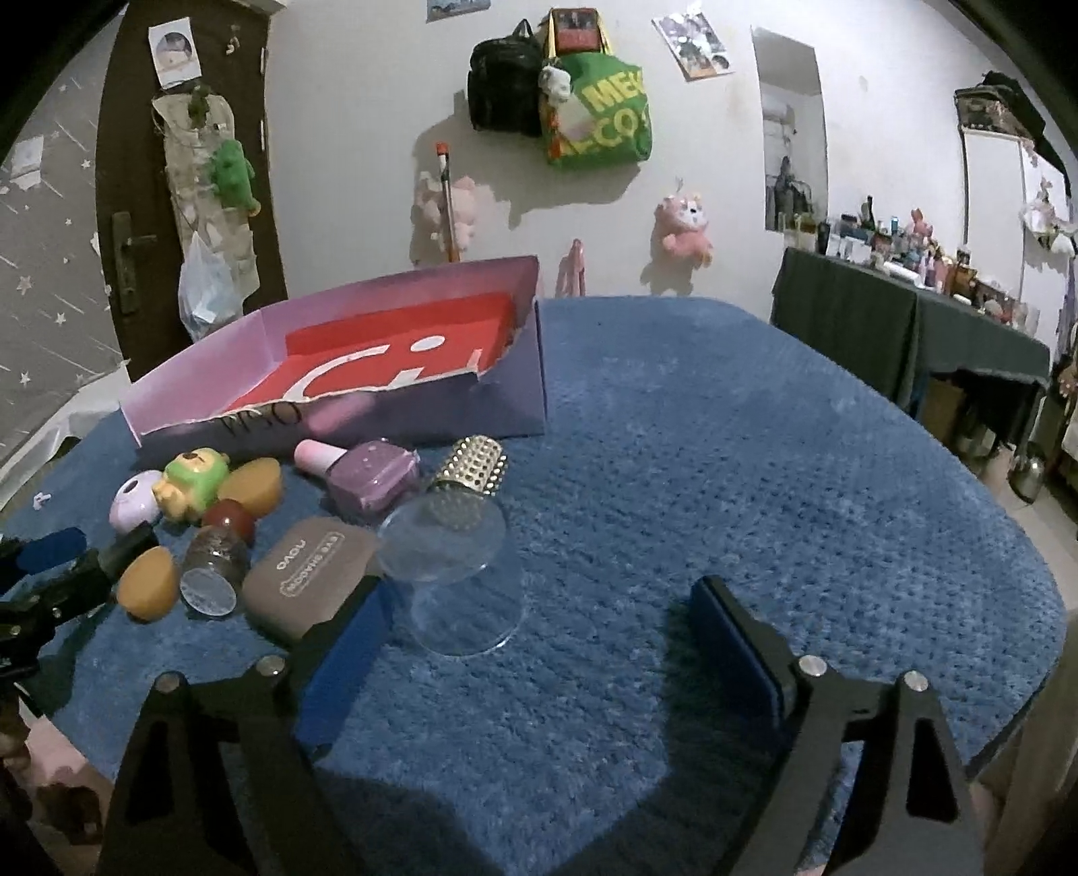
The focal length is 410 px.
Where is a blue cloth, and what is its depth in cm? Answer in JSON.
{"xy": [742, 472], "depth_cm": 16.7}
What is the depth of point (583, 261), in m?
1.194
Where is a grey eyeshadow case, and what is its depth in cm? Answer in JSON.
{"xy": [307, 577], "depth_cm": 11.2}
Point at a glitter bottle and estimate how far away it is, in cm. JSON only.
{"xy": [213, 573], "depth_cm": 10.8}
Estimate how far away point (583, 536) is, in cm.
14.5
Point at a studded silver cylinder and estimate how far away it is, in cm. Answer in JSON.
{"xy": [469, 465], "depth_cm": 15.0}
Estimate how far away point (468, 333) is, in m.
0.355
